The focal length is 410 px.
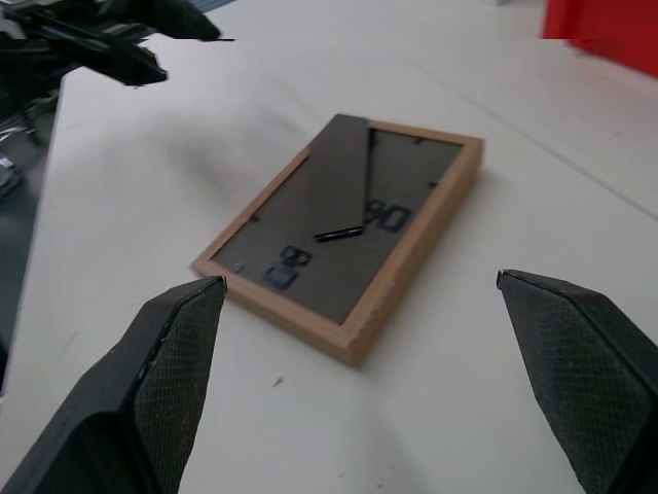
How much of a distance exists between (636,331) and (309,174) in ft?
0.752

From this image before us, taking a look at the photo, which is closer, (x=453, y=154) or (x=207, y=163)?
(x=453, y=154)

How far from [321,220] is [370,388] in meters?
0.101

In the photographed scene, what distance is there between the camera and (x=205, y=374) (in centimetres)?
8.6

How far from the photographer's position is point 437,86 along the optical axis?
0.353 meters

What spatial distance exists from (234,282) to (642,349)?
193 millimetres

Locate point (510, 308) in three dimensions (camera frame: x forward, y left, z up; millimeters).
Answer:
(99, -46, -15)

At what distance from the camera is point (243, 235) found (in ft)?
0.838

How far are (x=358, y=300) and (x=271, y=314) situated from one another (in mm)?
47

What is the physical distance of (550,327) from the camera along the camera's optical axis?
3.16 inches

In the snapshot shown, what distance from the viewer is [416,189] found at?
239mm

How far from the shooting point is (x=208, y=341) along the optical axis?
89mm

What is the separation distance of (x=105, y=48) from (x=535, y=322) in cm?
27.7

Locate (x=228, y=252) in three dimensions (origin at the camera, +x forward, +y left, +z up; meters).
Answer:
(0.249, 0.058, -0.004)

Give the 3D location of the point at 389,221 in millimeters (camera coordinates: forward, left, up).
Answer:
(227, -37, 14)

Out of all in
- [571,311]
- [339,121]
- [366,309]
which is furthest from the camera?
[339,121]

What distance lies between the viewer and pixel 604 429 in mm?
65

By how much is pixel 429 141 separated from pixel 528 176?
66 millimetres

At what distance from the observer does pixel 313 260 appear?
0.222 meters

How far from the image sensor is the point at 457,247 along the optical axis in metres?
0.227

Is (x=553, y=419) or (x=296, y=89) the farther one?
(x=296, y=89)

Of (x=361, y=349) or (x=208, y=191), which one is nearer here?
(x=361, y=349)

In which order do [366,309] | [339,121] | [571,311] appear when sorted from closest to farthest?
[571,311] → [366,309] → [339,121]
